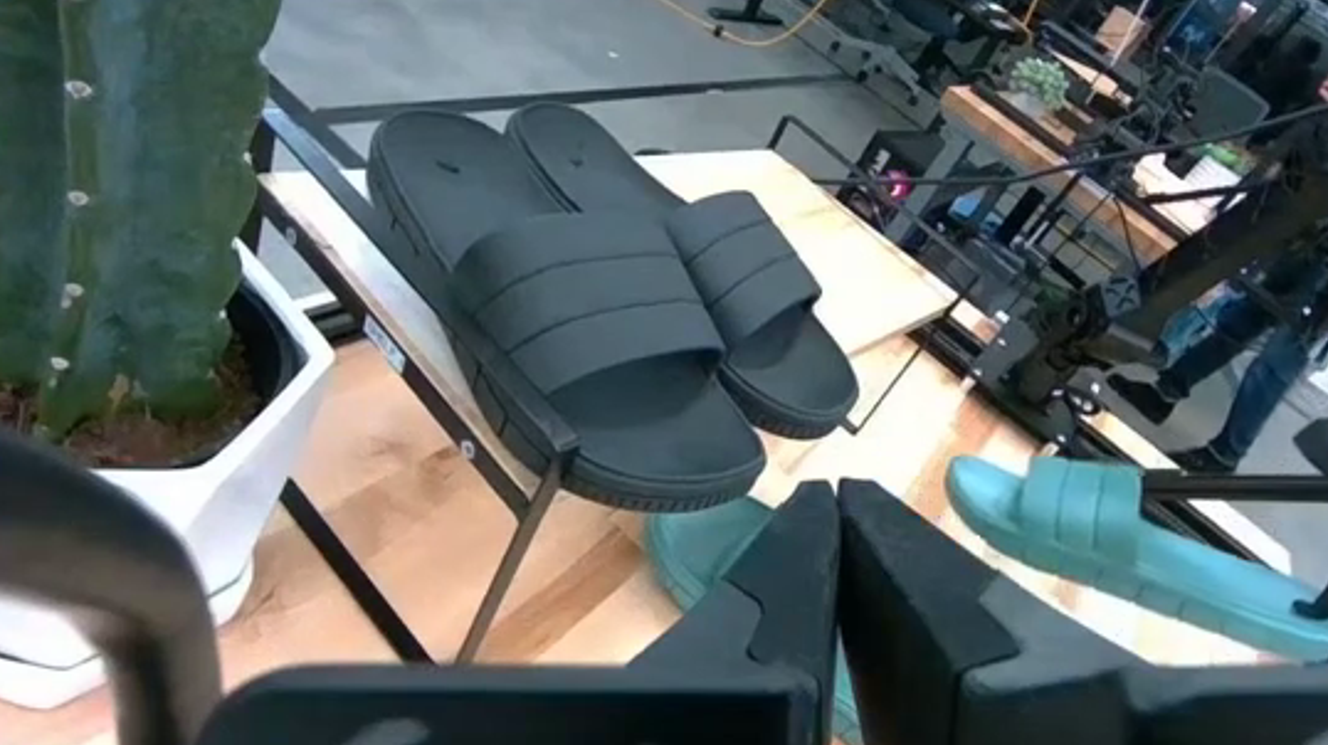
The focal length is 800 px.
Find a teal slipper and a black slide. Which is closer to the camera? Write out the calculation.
Teal slipper: pixel (1183, 580), depth ≈ 52.1 cm
Black slide: pixel (556, 289), depth ≈ 29.4 cm
Depths: 29.4 < 52.1
Answer: black slide
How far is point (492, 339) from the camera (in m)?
0.298
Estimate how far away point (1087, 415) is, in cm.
88.3
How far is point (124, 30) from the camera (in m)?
0.200
